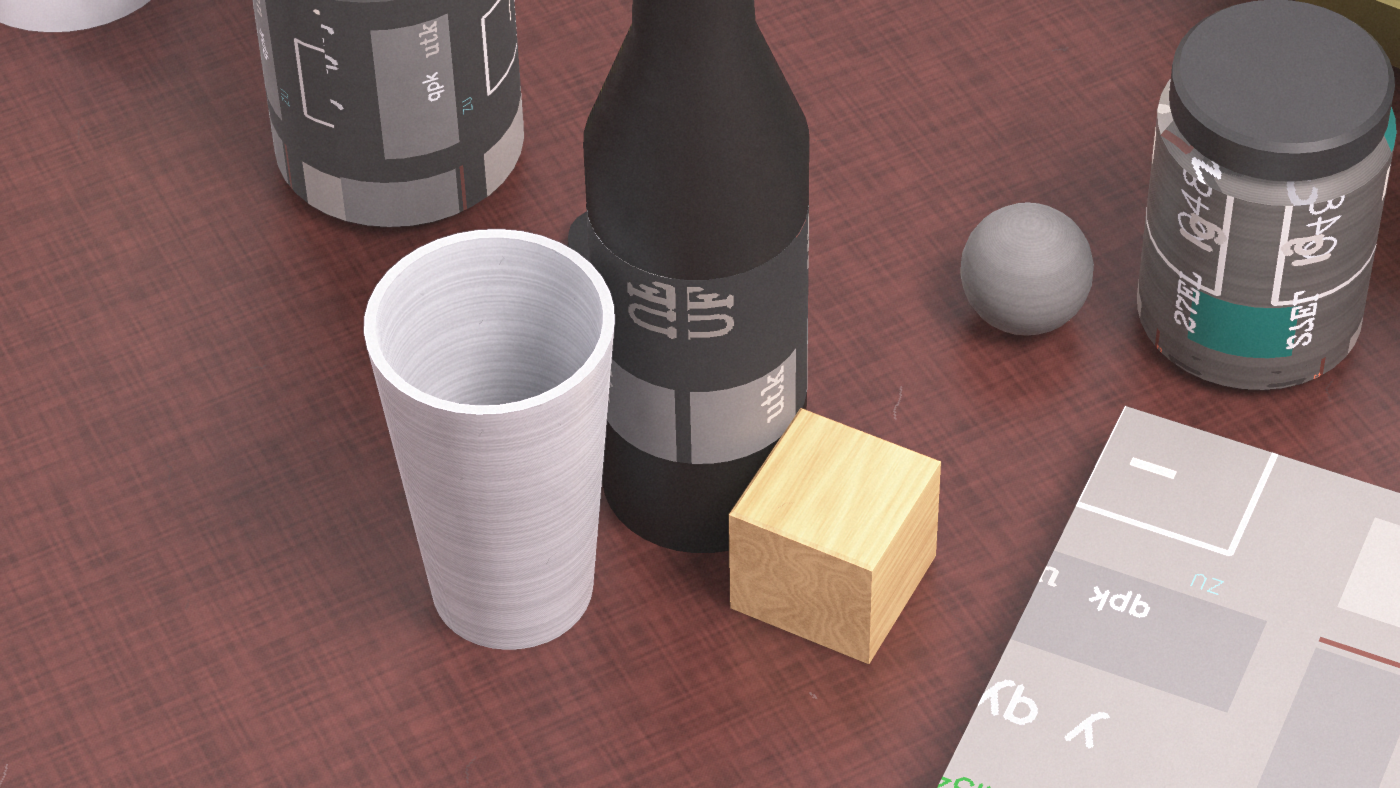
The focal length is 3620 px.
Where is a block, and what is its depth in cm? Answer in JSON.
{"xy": [834, 535], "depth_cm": 98.8}
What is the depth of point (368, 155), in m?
1.097
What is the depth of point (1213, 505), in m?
1.020
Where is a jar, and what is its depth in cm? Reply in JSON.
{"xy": [1266, 194], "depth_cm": 101.2}
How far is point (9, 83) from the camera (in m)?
1.174
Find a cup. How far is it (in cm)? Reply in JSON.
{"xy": [502, 462], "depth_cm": 94.5}
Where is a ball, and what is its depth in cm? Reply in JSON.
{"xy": [1027, 269], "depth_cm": 106.5}
